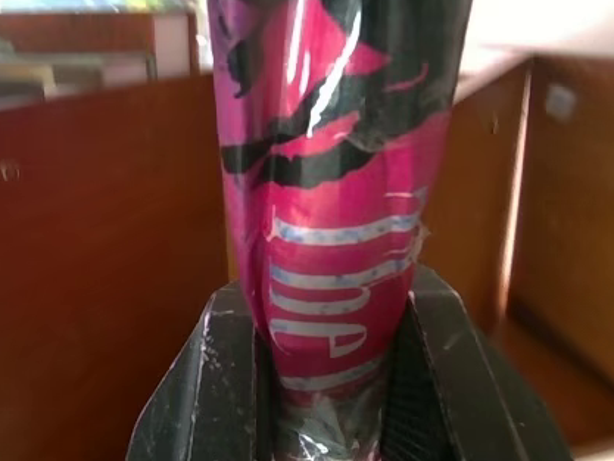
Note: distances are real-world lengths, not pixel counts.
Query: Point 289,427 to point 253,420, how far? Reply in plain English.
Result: Straight-line distance, point 289,427 to point 253,420: 1.6 cm.
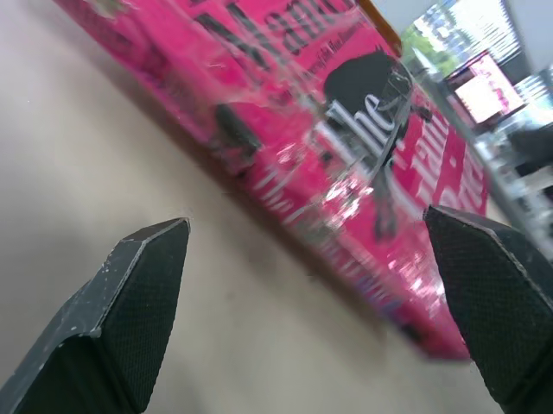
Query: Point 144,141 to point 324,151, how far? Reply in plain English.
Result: Straight-line distance, point 144,141 to point 324,151: 7.2 cm.
